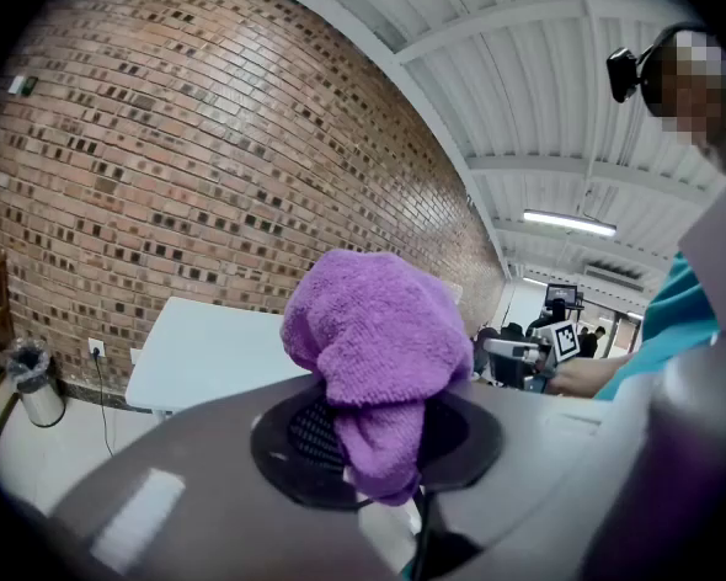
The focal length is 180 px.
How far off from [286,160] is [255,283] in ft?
1.996

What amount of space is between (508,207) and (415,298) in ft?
11.523

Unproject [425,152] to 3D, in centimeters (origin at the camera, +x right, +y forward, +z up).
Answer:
(50.9, 124.5, 113.0)

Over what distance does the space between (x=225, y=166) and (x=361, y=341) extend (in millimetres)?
924

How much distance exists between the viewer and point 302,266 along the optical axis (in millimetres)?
960

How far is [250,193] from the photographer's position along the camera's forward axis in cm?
68.2

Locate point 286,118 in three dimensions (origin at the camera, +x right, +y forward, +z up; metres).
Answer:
(-0.366, 0.630, 0.797)

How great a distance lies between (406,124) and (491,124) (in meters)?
1.013

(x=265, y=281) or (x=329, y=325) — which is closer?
(x=329, y=325)

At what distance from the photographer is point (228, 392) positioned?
0.395 meters

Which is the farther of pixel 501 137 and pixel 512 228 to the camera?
pixel 512 228

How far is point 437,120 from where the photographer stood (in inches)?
46.66

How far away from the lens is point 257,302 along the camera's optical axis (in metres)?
0.867

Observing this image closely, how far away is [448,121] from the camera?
1.380 metres

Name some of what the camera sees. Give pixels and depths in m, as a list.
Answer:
- cloth [375, 348]: 0.083 m

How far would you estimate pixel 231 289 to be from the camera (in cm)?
76.9

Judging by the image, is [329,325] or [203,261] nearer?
[329,325]

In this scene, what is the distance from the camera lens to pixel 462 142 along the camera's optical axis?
1597mm
